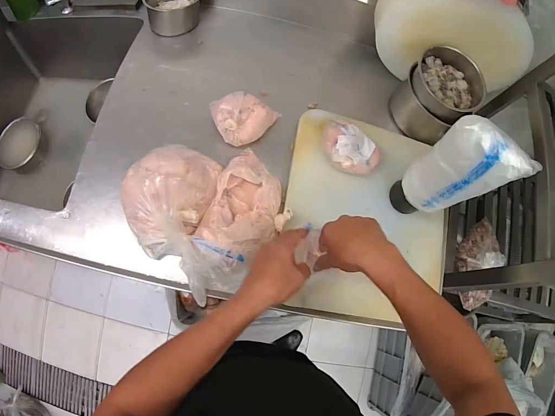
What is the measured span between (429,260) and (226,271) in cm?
39.6

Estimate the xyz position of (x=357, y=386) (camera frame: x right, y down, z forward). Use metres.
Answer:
(0.389, 0.855, 1.435)

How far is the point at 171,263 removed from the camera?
0.587 metres

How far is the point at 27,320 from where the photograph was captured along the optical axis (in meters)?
1.203

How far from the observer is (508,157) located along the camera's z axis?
36.8cm

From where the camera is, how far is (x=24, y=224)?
548mm

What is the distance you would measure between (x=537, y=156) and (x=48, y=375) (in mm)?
1986

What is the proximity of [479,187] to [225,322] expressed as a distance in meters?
0.406

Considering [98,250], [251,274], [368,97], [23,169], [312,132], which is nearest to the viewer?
[251,274]

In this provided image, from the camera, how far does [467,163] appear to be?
0.412 meters

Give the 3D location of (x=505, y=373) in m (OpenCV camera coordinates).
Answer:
(1.022, 0.701, 1.111)

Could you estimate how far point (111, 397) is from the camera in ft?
0.998

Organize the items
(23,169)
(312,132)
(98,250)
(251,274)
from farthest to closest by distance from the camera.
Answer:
(23,169), (312,132), (98,250), (251,274)

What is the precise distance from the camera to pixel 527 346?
1.272 m

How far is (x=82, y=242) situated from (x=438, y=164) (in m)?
0.637

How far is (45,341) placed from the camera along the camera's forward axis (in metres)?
1.209

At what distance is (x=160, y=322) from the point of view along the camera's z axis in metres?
1.370

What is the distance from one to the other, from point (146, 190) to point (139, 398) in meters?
0.332

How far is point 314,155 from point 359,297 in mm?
285

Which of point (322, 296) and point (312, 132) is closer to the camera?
point (322, 296)

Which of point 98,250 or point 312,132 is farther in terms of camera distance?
point 312,132

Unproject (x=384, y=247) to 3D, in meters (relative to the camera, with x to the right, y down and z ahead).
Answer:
(0.143, 0.051, 0.433)
